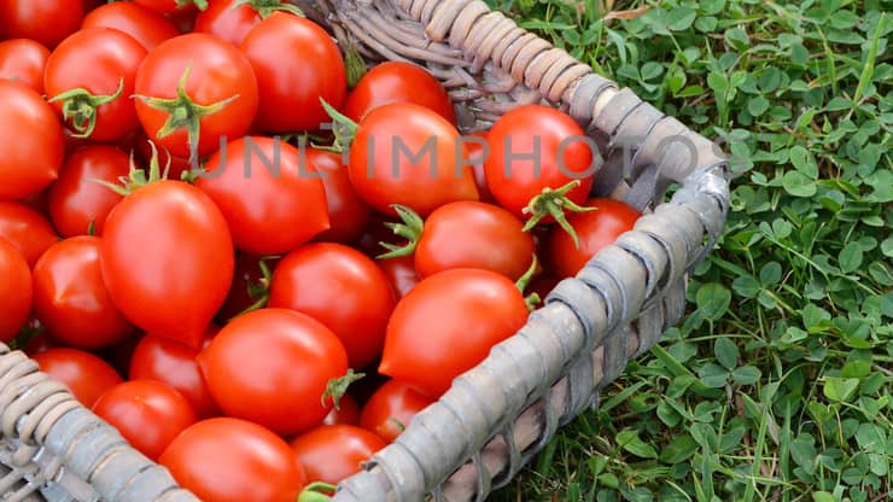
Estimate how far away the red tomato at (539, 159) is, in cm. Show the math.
Opposite edges: (484, 163), (596, 163)
Actual span: about 3.7 cm
Span in the image = 596 - 484 = 112 px
Focal length: about 3440 px
Distance from the camera = focal length * actual span / span in the image = 3440 * 3.7 / 112 = 113.6 cm
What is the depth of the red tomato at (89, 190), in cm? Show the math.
Opposite edges: (111, 144), (62, 236)
Actual span: about 3.5 cm
Span in the image = sqrt((111 - 62)^2 + (236 - 144)^2) = 104 px
Distance from the camera = focal length * actual span / span in the image = 3440 * 3.5 / 104 = 115.8 cm
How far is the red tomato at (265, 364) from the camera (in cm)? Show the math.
Opposite edges: (200, 370), (350, 370)
Actual span: about 4.7 cm
Span in the image = 350 - 200 = 150 px
Distance from the camera = focal length * actual span / span in the image = 3440 * 4.7 / 150 = 107.8 cm
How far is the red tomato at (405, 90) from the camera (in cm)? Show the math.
Opposite edges: (342, 109), (455, 113)
Actual span: about 3.8 cm
Span in the image = sqrt((455 - 342)^2 + (113 - 109)^2) = 113 px
Distance from the camera = focal length * actual span / span in the image = 3440 * 3.8 / 113 = 115.7 cm
